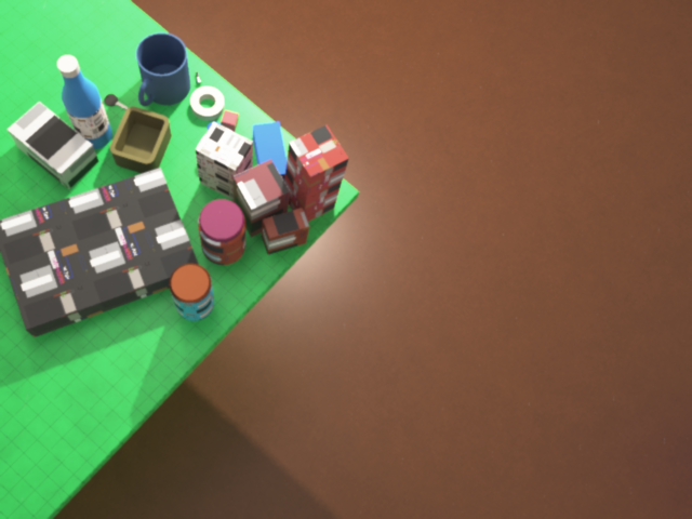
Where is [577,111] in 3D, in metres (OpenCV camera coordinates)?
(0.699, -0.445, 2.295)

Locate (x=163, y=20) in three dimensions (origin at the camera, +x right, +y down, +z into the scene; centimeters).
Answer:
(-53.1, -69.8, 221.8)

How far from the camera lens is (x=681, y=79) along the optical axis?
2381 mm

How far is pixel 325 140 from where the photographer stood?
1.210 metres

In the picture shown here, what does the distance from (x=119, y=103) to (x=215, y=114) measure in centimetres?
17.9

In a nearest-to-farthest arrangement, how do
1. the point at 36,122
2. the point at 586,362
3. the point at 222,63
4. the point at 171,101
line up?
the point at 36,122 → the point at 171,101 → the point at 586,362 → the point at 222,63

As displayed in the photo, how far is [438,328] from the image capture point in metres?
2.023

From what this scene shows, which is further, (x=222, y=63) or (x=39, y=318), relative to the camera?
(x=222, y=63)

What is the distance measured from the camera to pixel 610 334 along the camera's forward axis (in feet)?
6.819

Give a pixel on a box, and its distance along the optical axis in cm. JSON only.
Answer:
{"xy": [284, 230], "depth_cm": 128.1}

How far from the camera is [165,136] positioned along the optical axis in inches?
53.68

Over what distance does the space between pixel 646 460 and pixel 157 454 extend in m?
1.244

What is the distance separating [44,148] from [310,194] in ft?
1.519

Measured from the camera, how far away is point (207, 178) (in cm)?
134.7

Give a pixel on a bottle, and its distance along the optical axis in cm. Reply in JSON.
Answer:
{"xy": [83, 104], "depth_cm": 124.1}

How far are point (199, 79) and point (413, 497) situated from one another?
1117mm

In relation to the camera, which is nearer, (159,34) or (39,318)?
(39,318)

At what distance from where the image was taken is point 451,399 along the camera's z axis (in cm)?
196.7

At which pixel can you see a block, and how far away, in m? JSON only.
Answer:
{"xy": [269, 145], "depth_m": 1.374}

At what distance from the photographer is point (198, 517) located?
5.909ft
